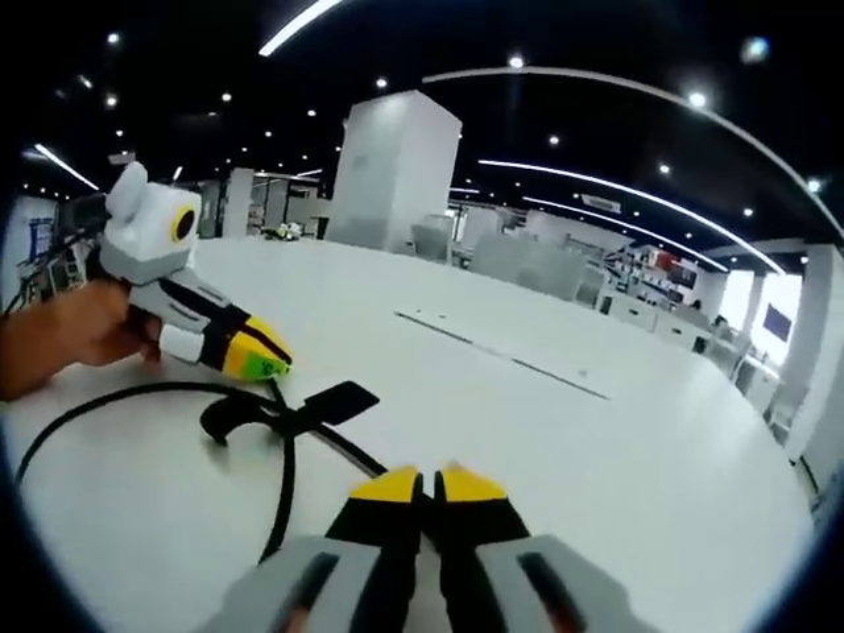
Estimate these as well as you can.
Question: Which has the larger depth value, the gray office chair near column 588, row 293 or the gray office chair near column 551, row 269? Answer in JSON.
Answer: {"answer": "gray office chair near column 588, row 293"}

